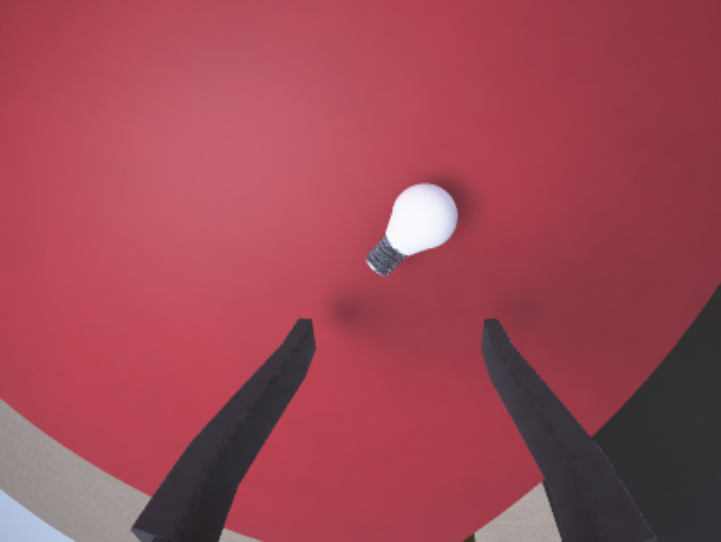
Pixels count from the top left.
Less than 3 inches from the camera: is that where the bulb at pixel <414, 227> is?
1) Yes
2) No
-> 2) No
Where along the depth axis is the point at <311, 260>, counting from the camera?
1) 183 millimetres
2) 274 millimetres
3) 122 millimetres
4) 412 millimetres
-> 1) 183 millimetres
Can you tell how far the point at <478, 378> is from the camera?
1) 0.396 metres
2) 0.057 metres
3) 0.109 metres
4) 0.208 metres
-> 4) 0.208 metres
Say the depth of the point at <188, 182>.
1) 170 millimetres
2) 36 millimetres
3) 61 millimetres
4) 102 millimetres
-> 1) 170 millimetres
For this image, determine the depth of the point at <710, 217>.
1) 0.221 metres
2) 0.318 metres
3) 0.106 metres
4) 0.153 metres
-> 4) 0.153 metres
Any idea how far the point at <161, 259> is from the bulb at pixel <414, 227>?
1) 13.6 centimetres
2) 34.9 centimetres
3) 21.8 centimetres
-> 1) 13.6 centimetres
